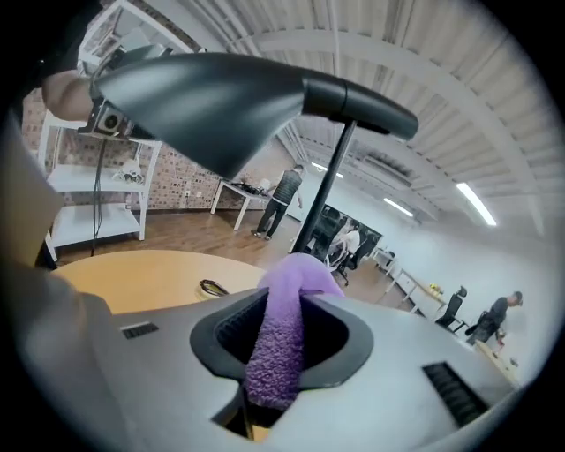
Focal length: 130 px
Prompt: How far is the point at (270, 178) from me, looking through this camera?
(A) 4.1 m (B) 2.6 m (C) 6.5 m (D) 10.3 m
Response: A

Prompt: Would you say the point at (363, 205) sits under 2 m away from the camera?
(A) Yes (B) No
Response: B

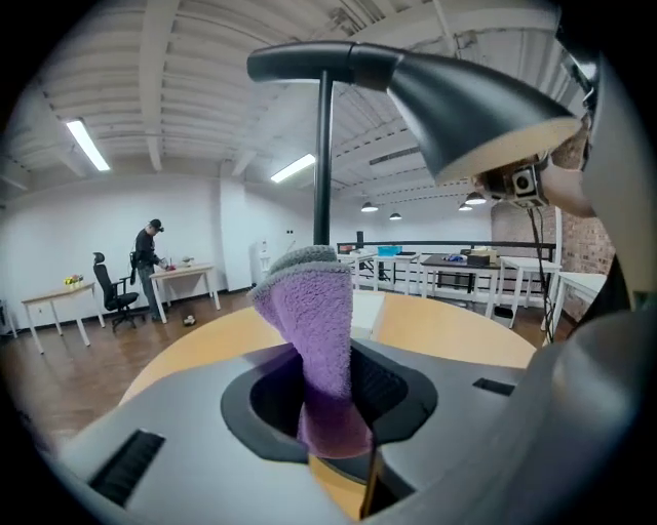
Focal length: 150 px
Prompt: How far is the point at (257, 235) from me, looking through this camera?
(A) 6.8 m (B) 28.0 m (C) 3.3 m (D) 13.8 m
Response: C

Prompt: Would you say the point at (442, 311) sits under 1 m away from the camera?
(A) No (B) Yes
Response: B

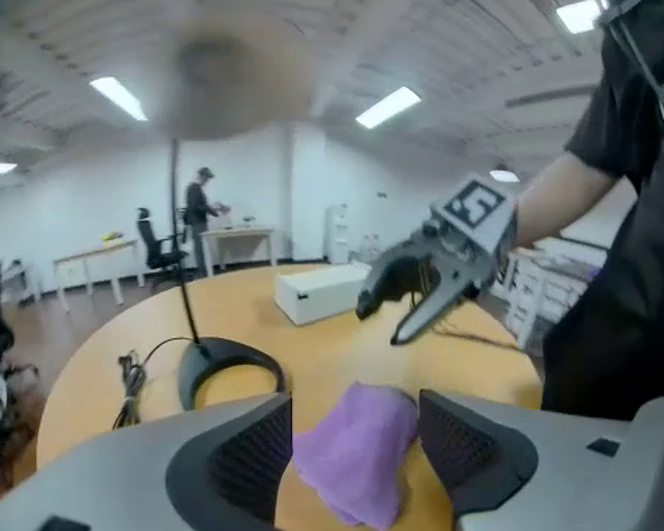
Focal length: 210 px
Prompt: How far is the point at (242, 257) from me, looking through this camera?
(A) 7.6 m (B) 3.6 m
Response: B

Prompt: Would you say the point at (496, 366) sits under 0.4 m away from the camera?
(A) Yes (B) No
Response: A

